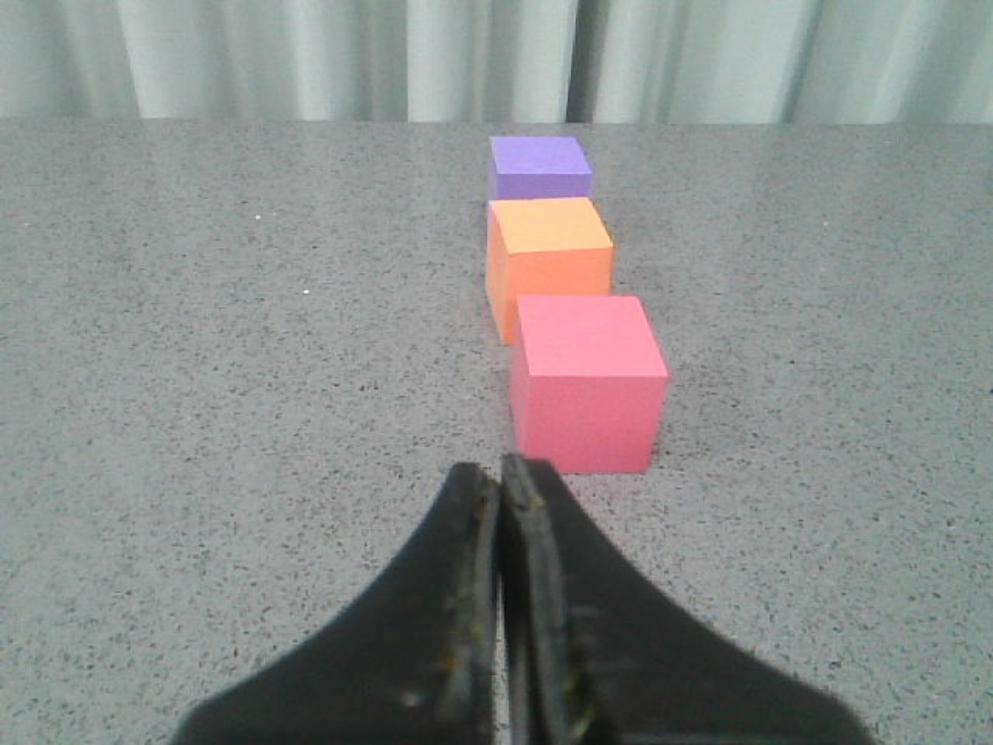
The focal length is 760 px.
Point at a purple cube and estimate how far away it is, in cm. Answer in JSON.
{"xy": [529, 166], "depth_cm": 49.0}
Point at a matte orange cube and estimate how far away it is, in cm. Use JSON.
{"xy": [550, 247], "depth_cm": 40.4}
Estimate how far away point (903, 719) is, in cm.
27.2
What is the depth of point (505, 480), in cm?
11.4
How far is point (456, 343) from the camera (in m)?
0.433
